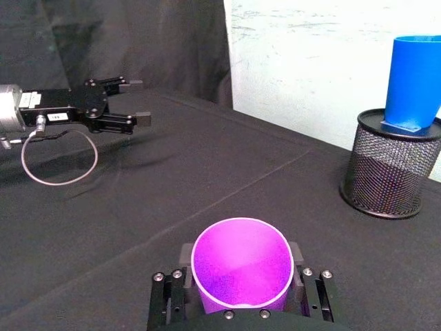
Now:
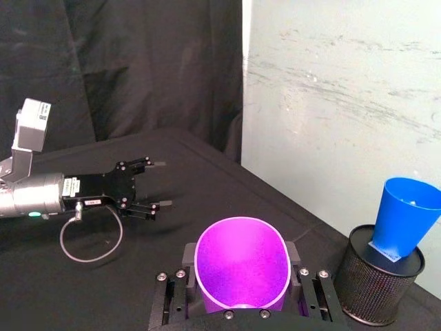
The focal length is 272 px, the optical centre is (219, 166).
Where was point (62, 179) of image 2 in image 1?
[19, 92]
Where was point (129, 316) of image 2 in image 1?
[107, 235]
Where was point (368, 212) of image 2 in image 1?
hidden
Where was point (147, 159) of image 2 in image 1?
[121, 78]
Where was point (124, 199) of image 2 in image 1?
[94, 110]
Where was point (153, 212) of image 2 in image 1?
[128, 122]
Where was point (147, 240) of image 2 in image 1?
[130, 171]
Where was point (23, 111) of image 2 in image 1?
out of view
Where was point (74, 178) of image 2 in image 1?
[34, 92]
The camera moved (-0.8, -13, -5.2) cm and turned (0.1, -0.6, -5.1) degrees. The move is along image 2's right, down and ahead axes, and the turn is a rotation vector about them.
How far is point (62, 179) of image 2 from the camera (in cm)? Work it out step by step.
Match in image 1: (19, 92)
Lens distortion: small
Corrected for the turn = (19, 92) rotated by (-0.1, 0.6, 5.1) degrees = (31, 76)
Disparity in y = 76 − 179 = -103 px
Pixels from centre = 76 − 166 = -90 px
Depth = (focal length × move down − pixels from centre × move ahead) / disparity = (272 × (-13) − (-90) × (-5.2)) / (-103) = (-3536 − 468) / (-103) = -4004 / (-103) = 38.9 cm
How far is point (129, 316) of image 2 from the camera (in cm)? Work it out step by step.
Match in image 1: (107, 235)
Lens distortion: small
Corrected for the turn = (107, 235) rotated by (-0.1, 0.6, 5.1) degrees = (105, 225)
Disparity in y = 225 − 316 = -91 px
Pixels from centre = 225 − 166 = 59 px
Depth = (focal length × move down − pixels from centre × move ahead) / disparity = (272 × (-13) − 59 × (-5.2)) / (-91) = (-3536 − (-306.8)) / (-91) = -3229.2 / (-91) = 35.5 cm
